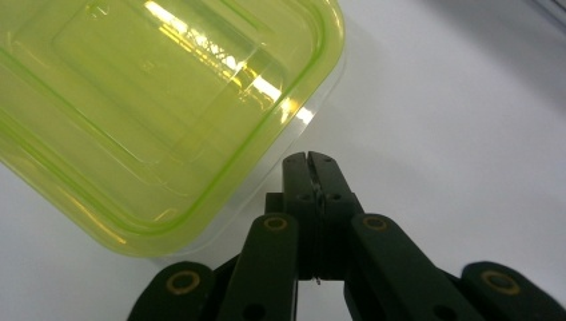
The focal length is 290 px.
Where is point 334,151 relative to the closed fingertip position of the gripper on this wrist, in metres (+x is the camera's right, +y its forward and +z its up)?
(0.018, 0.037, 0.011)

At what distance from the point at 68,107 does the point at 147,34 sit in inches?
2.10

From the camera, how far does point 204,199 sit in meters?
0.131

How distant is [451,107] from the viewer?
6.09 inches

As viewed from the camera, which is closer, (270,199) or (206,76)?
(270,199)

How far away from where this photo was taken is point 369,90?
0.153 metres

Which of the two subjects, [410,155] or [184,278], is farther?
[410,155]

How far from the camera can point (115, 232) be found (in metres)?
0.124

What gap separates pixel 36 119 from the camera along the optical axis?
141mm

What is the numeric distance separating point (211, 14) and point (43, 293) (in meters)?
0.155

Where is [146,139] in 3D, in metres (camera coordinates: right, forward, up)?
(-0.062, 0.132, 0.009)

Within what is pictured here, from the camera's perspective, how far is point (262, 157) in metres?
0.136

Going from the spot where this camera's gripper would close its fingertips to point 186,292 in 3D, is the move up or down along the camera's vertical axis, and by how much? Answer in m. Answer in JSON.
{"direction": "down", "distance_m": 0.018}

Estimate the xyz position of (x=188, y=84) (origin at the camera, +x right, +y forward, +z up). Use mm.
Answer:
(-44, 138, 36)

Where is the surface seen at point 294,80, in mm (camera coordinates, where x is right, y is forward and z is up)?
(6, 143, 39)

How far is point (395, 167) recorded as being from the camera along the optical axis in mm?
150

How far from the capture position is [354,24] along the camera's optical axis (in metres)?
0.156

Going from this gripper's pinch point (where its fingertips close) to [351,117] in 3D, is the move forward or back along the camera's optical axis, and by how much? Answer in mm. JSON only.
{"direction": "forward", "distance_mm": 39}

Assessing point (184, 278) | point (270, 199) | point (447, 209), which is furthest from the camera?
point (447, 209)

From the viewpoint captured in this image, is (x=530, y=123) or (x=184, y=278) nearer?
(x=184, y=278)

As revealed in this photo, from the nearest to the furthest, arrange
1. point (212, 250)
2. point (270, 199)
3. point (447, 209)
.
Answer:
point (270, 199)
point (212, 250)
point (447, 209)

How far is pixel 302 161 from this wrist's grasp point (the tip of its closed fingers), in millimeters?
8

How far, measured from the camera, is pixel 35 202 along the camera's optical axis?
5.43 inches

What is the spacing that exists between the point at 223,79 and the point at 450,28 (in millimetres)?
127

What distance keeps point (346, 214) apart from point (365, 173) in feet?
0.242

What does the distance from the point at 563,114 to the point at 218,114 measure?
0.185m

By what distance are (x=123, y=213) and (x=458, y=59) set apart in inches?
7.33
